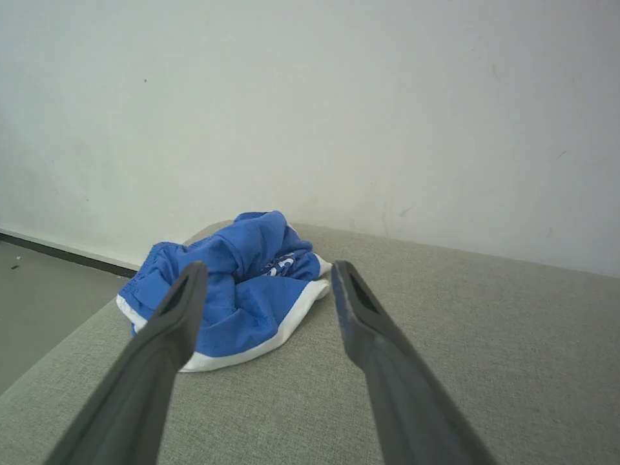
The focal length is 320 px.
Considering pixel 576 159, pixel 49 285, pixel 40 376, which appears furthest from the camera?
pixel 49 285

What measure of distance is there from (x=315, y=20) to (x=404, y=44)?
0.14 metres

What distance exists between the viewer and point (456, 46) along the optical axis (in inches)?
18.20

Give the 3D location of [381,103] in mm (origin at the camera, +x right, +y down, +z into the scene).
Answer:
(117, -214, 531)

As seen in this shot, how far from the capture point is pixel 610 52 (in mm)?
417

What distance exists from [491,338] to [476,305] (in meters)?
0.05

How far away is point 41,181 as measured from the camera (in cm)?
90.9

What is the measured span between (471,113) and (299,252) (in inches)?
14.04

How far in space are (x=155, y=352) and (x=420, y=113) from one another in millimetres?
547

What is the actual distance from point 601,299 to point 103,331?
1.753 ft

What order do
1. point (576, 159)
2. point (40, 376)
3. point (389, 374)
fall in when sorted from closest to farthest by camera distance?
1. point (389, 374)
2. point (40, 376)
3. point (576, 159)

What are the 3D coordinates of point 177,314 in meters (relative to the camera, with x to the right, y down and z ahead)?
(-0.034, 0.021, 0.079)

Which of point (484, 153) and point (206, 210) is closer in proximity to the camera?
point (484, 153)

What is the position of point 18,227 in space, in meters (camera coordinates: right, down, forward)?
(-1.114, -0.017, 1.098)

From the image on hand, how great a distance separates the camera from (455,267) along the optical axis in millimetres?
411

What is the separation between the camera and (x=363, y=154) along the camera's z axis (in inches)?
23.03

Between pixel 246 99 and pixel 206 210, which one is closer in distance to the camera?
pixel 246 99

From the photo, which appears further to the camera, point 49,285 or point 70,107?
point 49,285

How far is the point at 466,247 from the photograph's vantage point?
618 mm

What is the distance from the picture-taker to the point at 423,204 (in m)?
0.60

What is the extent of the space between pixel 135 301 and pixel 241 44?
47.2cm

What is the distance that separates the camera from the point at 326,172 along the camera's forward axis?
0.62 m

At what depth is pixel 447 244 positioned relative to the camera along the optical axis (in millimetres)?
627
